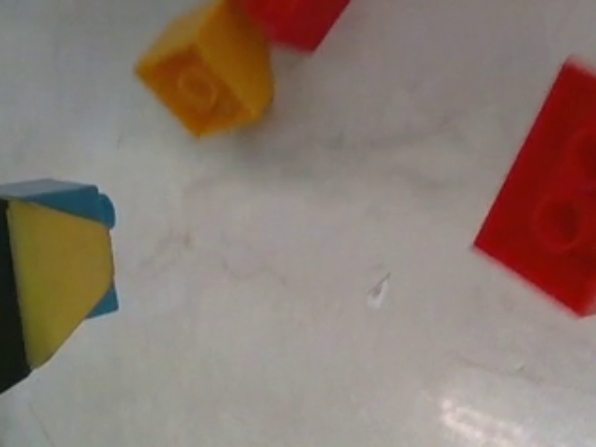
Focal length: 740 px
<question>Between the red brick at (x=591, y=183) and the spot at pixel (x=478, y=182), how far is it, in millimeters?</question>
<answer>46 millimeters.</answer>
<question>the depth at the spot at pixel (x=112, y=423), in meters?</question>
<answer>0.315 meters.</answer>
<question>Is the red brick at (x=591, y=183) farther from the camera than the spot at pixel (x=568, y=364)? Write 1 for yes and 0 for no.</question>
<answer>0</answer>
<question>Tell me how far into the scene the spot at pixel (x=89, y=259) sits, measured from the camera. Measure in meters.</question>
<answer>0.178 meters.</answer>
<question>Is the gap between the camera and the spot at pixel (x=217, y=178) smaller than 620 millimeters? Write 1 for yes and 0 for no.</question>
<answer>1</answer>
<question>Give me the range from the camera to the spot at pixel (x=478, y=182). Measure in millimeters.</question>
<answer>198 millimeters.</answer>
